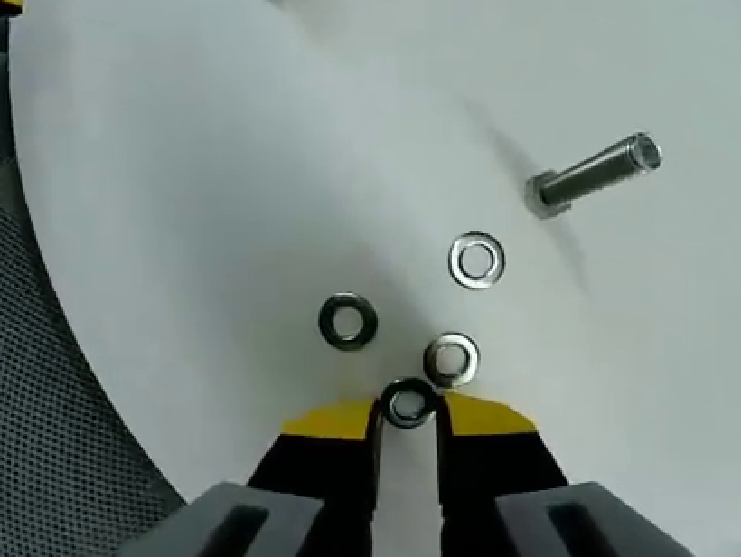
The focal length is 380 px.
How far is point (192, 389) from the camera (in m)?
0.123
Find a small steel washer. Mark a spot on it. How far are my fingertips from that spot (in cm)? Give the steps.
Where the fingertips would meet: at (421, 386), depth ≈ 12.8 cm
Small steel washer: at (344, 301), depth ≈ 12.6 cm
Ahead = object depth − fingertip depth = 12.6 − 12.8 = -0.2 cm
Right of the fingertips ≈ -2.7 cm
Down from the fingertips ≈ -3.2 cm
Straight-line distance = √(ahead² + right² + down²) = √((-0.2)² + (-2.7)² + (-3.2)²) = 4.2 cm
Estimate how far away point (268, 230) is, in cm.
12.9
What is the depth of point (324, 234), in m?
0.129
